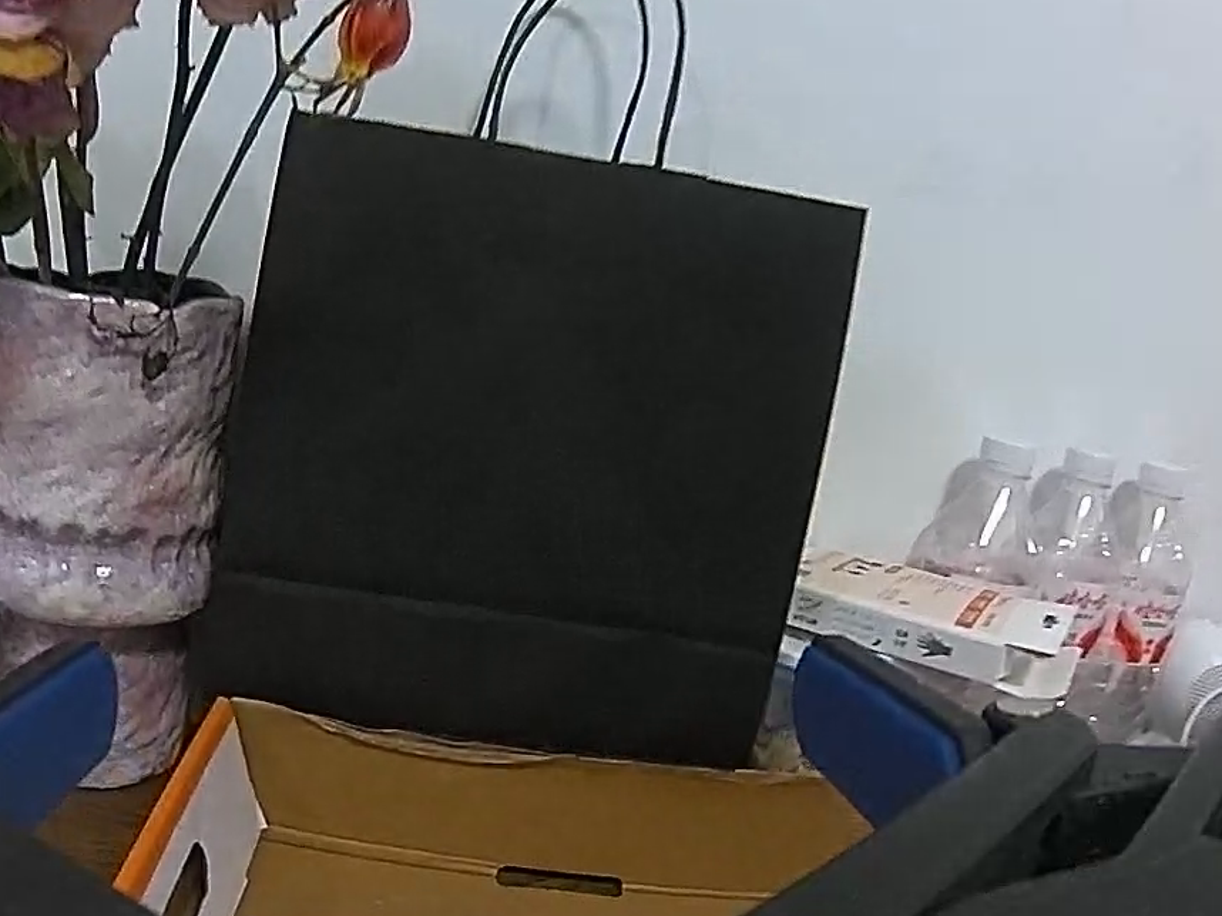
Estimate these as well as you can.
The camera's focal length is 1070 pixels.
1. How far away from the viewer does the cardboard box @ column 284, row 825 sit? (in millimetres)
About 463 mm
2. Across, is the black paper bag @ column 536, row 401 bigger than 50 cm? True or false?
False
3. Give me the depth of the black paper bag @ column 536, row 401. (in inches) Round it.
About 18 in
